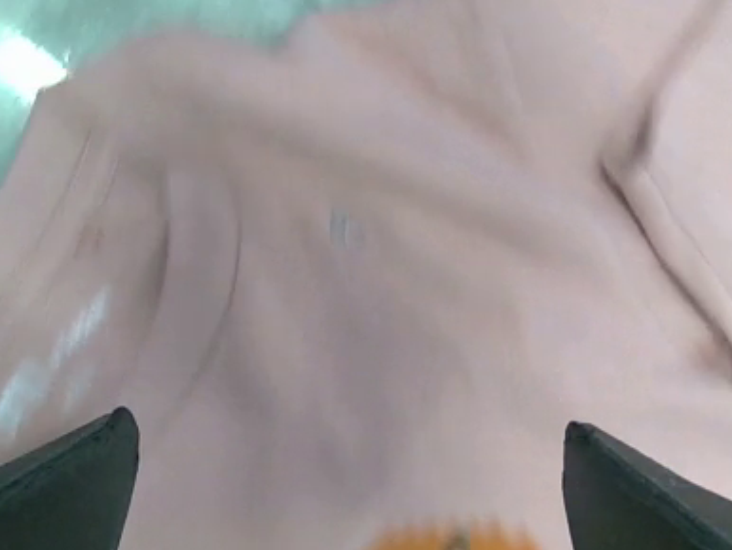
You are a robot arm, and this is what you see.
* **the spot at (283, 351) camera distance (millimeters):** 264
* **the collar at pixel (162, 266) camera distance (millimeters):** 247
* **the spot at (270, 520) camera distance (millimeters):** 271
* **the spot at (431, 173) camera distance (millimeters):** 272
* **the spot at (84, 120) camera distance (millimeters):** 234
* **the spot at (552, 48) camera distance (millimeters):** 280
